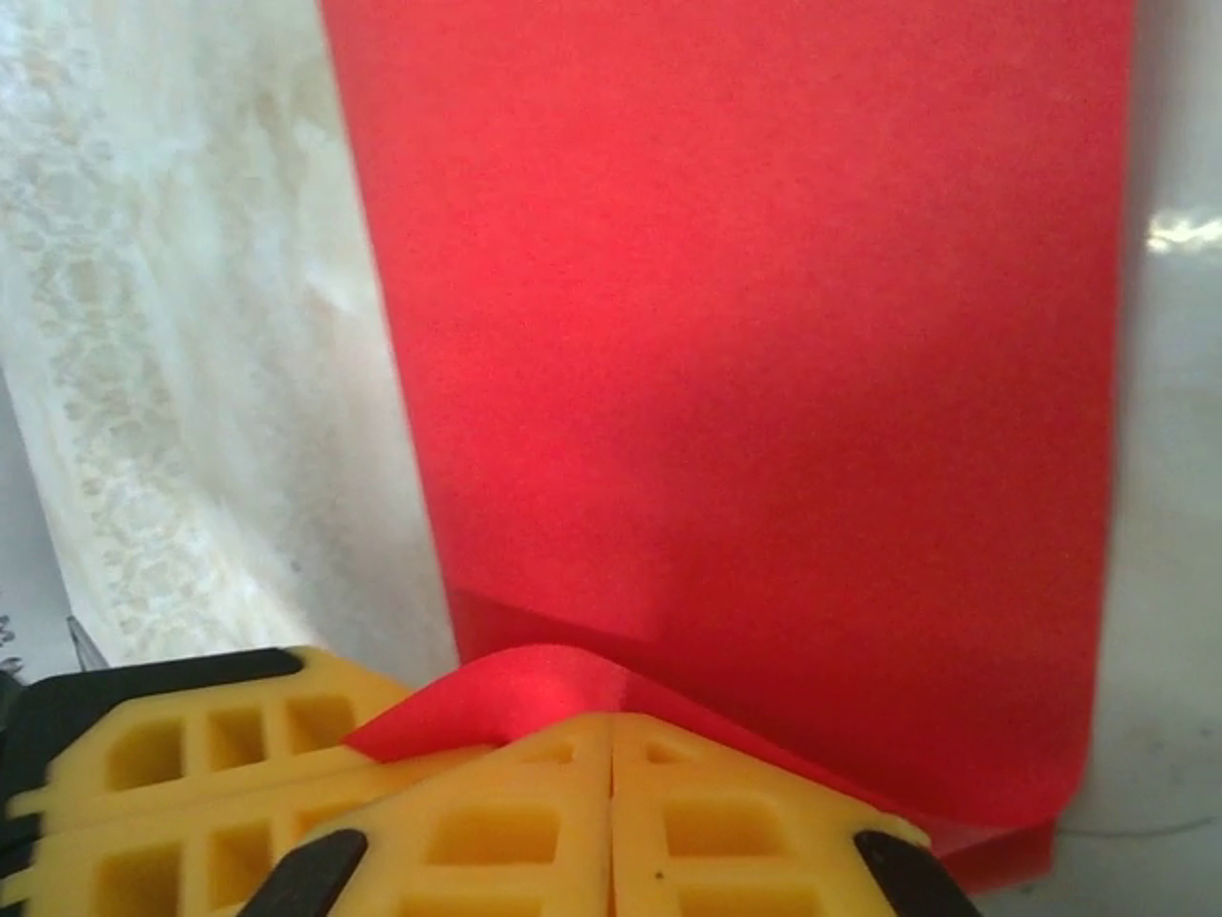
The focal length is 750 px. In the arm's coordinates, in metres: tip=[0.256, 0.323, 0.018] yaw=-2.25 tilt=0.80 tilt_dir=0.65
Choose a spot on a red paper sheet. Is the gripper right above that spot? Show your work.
Red paper sheet: at (749, 277)
Spot straight below the gripper: (652, 727)
Error right in the picture ≈ 0.014 m
Error up in the picture ≈ 0.058 m
Picture right, in the arm's axes = (cos(yaw), sin(yaw)) = (cos(-2.25), sin(-2.25)) = (-0.628, -0.778)
Picture up, in the arm's axes = (-sin(yaw), cos(yaw)) = (0.778, -0.628)
Move = error right × picture right + error up × picture up = 0.014 × (-0.628, -0.778) + 0.058 × (0.778, -0.628) = (0.036, -0.047) m
Target = tip + move = (0.256, 0.323) + (0.036, -0.047) = (0.292, 0.276) m
Length of the move = √(0.036² + (-0.047)²) = 0.059 m
Lined up (within 0.02 m)? 0.059 ≥ 0.02, so no
